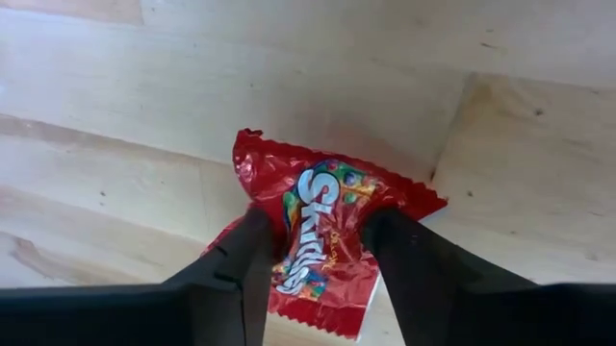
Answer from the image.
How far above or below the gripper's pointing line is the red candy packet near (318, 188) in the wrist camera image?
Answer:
up: 0.017 m
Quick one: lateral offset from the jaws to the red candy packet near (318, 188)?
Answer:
left: 0.007 m
